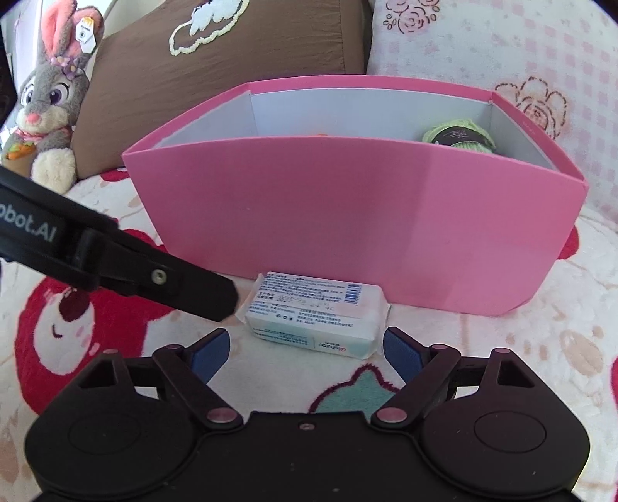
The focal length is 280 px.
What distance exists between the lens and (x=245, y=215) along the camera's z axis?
17.0cm

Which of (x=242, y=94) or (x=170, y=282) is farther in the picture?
(x=242, y=94)

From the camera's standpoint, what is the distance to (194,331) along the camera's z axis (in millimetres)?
186

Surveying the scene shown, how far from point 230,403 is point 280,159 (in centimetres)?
13.4

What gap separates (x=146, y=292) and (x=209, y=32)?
375mm

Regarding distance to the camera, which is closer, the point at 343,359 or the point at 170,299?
the point at 170,299

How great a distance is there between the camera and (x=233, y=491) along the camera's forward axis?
3.6 cm

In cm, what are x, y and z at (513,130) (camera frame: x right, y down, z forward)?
(17.3, -11.4, 17.3)

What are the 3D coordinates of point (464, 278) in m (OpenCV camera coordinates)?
(0.092, 0.007, 0.149)

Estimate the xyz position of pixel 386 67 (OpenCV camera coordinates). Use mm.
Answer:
(92, -227, 260)

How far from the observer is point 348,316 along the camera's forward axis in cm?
16.0

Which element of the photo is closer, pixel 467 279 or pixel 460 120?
pixel 467 279

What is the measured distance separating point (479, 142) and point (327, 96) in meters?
0.17

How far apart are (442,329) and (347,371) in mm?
66

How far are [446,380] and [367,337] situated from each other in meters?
0.08

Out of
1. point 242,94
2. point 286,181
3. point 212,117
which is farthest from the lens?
point 242,94

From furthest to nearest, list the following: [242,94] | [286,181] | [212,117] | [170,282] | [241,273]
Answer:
[242,94] > [212,117] > [241,273] > [286,181] > [170,282]

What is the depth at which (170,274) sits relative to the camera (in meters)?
0.10

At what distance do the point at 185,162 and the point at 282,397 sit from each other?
0.15m

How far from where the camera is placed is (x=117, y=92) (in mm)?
363

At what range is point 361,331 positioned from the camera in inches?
6.00

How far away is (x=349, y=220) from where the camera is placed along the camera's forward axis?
14.8cm

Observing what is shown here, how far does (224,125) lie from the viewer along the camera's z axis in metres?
0.27
